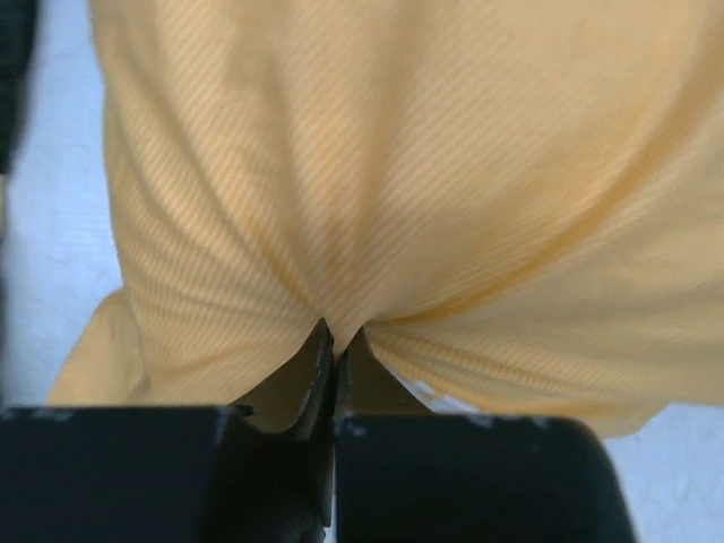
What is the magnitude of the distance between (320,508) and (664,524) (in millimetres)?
362

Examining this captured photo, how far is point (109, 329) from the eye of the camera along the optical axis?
24.0cm

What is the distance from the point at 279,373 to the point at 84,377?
19.8 centimetres

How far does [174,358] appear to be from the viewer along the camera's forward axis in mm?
182

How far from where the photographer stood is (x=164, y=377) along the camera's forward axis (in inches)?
7.31

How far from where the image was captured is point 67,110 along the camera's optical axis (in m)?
0.25

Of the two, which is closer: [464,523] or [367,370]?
[464,523]

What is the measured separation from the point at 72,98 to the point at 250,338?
18.9 cm

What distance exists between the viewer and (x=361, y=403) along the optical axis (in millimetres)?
80

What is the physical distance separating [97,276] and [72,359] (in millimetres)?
47

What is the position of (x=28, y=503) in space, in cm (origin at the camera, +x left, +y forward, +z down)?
(2.2, 3.0, 1.5)

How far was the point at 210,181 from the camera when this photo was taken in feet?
0.53

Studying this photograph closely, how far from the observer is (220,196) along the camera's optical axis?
0.533ft

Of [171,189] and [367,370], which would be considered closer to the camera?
[367,370]

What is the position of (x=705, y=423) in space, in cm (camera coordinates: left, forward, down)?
(-25.1, 31.5, 10.6)

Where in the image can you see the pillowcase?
[396, 170]

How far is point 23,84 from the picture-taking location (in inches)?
9.60
